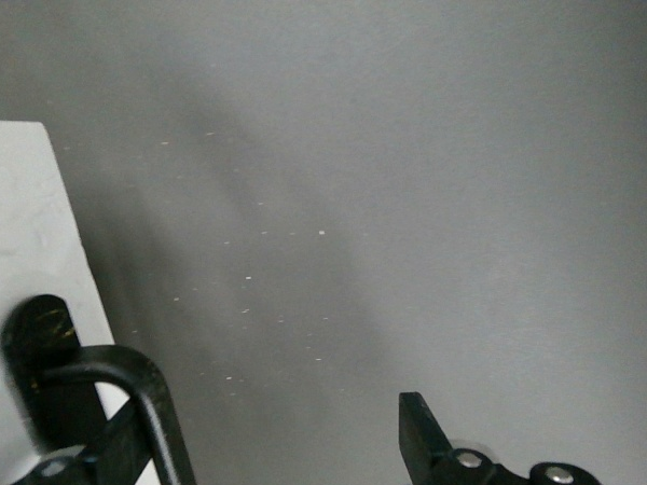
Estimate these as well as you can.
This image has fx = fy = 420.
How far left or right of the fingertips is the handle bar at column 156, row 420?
3.9 centimeters to the left.
